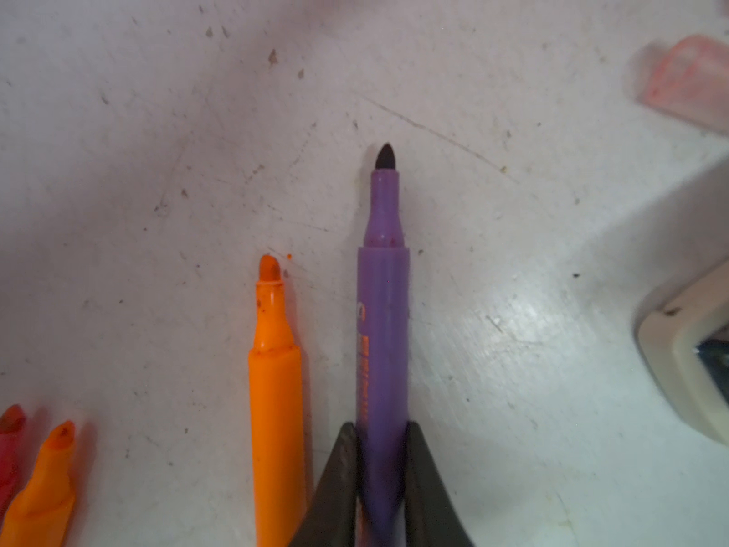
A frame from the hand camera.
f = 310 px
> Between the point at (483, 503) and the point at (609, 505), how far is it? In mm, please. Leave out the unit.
39
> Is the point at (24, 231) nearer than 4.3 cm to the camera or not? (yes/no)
No
